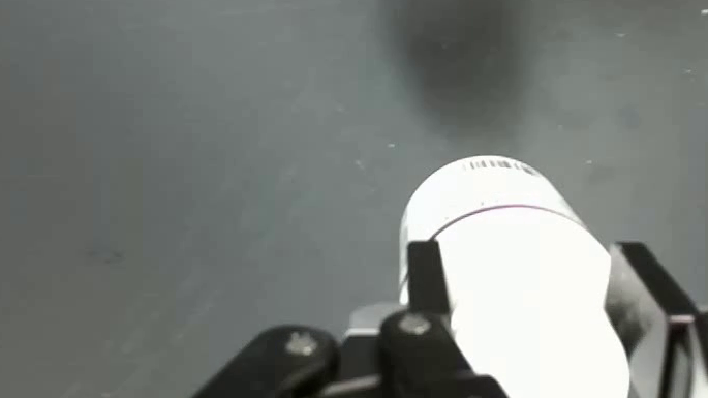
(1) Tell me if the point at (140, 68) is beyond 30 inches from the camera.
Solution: No.
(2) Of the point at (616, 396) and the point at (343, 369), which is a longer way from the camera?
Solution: The point at (616, 396).
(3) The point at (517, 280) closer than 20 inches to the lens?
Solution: Yes.
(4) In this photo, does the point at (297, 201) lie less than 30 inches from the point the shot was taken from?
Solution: Yes.
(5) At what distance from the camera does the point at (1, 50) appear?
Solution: Around 15.2 inches.
